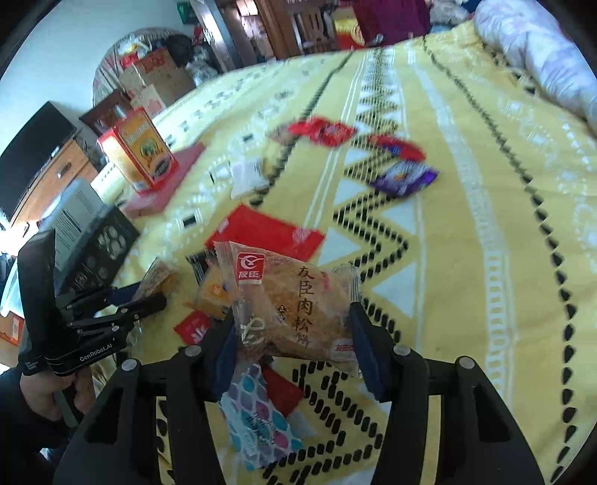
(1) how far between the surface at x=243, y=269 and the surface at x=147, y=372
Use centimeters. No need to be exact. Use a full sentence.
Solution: A string stretched from the surface at x=243, y=269 to the surface at x=147, y=372 would measure 7 centimeters.
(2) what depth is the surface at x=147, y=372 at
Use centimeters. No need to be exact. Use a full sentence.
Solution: The surface at x=147, y=372 lies at roughly 6 centimeters from the camera.
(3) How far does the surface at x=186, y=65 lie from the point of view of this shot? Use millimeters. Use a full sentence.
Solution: The camera is separated from the surface at x=186, y=65 by 1328 millimeters.
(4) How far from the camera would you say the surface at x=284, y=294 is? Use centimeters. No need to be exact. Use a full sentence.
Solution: The camera sees the surface at x=284, y=294 at a depth of 11 centimeters.
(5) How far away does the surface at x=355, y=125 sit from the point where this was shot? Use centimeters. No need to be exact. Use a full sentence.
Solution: From where the picture was taken, the surface at x=355, y=125 is about 31 centimeters away.
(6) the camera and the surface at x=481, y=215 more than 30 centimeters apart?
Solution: No
